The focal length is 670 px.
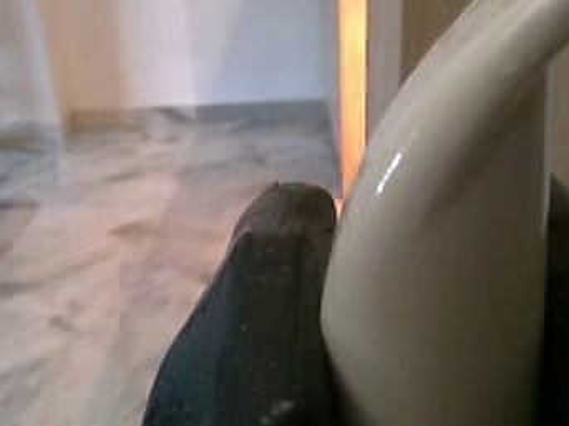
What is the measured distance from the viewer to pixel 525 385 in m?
0.061

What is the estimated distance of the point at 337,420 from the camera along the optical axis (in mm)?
62

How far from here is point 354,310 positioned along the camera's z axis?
6.0cm

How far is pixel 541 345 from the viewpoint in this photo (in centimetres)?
6.2

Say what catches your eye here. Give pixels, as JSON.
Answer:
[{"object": "grip", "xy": [448, 244]}]
